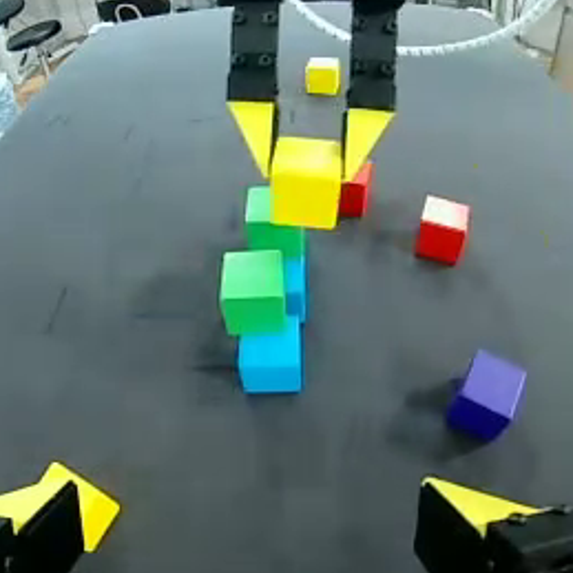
If a vertical line swept across the image from left to right, which would it hit last: the blue cube at pixel (266, 359) or the purple cube at pixel (483, 405)?
Answer:
the purple cube
Which way, left or right, would the green cube at pixel (253, 273) travel in the picture if someone kicked it straight away from the purple cube at pixel (483, 405)?
Answer:
left
After a 180-degree roll of the camera about its lens axis, is the green cube at pixel (253, 273) pictured to the left or right of the red cube at pixel (443, 217)?
Answer:
right
Looking from the camera, should the label 'the red cube at pixel (443, 217) is on the left of the yellow cube at pixel (306, 171)' be rejected?
Answer:
yes
